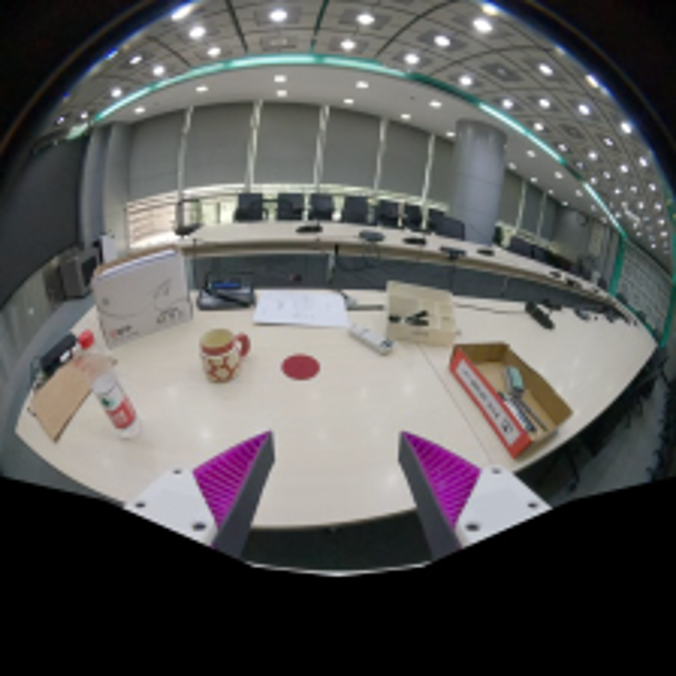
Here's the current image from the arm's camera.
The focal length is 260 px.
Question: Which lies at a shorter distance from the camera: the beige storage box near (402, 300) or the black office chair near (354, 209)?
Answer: The beige storage box.

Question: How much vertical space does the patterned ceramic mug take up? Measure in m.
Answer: Around 0.094 meters.

